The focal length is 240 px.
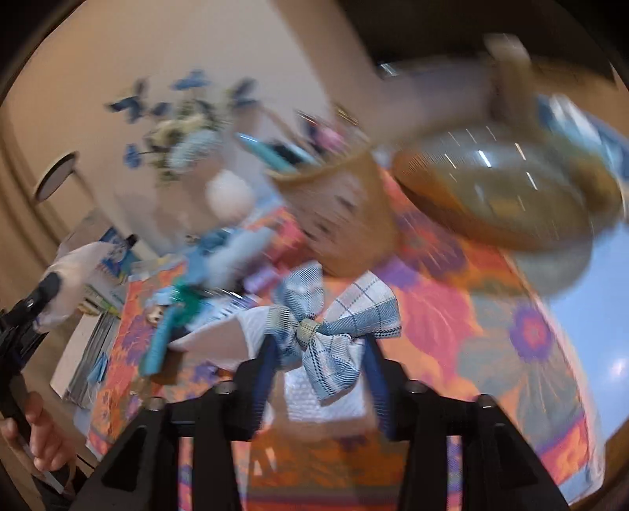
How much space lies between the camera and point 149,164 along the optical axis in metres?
0.450

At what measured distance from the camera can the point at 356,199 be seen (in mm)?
182

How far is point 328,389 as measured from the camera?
0.367 feet

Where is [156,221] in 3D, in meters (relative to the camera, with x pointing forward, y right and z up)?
(0.568, -0.459, 0.165)

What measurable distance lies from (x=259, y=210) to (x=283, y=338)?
0.420 m

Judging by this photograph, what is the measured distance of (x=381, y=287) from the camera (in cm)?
13.3

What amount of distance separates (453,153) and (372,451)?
36.1cm

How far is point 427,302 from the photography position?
185 mm

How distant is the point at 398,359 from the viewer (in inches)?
6.55

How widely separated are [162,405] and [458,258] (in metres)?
0.234

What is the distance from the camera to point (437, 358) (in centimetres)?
15.1

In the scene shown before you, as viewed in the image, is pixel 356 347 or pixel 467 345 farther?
pixel 467 345

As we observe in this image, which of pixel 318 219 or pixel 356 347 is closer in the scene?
pixel 356 347

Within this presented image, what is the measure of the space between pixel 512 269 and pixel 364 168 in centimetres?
15.3

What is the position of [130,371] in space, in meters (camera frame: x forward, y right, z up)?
(0.327, -0.346, -0.172)

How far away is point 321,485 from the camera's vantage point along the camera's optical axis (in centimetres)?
12.2

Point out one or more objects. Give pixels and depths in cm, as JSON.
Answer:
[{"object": "blue-and-white checked bow", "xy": [331, 326], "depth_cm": 12.0}]

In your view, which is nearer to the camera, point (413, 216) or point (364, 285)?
point (364, 285)
